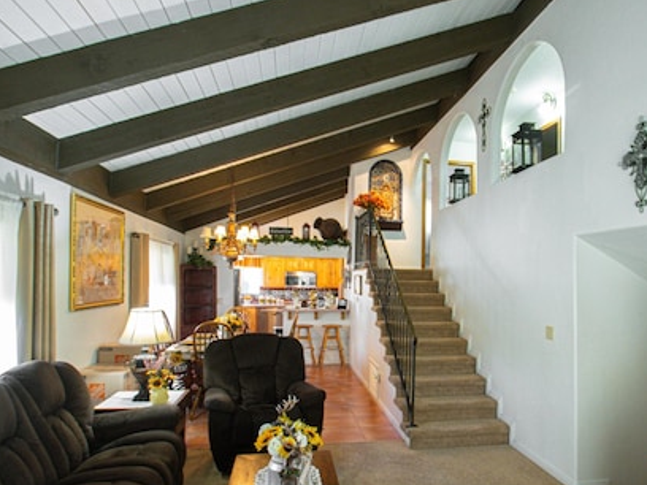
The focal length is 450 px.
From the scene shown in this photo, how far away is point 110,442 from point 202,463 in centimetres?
103

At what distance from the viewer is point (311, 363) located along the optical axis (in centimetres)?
812

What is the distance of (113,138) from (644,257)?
423 cm

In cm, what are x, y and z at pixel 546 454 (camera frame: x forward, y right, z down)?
(352, 186, 176)

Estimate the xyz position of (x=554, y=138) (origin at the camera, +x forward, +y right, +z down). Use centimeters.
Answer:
(416, 223, -100)

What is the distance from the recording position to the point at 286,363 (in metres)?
4.34

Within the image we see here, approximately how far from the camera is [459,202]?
5587 millimetres

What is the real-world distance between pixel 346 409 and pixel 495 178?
125 inches

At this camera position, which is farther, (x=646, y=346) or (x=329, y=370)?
(x=329, y=370)

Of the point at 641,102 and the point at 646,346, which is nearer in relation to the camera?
the point at 641,102

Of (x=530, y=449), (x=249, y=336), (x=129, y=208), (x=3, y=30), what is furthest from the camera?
(x=129, y=208)

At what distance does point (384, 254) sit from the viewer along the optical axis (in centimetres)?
591

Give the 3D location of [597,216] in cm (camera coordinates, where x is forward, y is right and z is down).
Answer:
(293, 189, -18)

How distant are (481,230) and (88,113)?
12.7 ft

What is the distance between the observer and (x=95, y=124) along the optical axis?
4.00 meters

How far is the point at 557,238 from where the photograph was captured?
3.39 metres

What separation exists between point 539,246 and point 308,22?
250 cm

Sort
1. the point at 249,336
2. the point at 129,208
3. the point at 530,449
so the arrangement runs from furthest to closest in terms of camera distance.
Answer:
1. the point at 129,208
2. the point at 249,336
3. the point at 530,449

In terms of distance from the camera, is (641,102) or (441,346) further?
(441,346)

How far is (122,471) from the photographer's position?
2.56 meters

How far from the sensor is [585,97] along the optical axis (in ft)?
10.1

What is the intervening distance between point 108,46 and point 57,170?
1.62 m

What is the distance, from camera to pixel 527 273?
386 centimetres
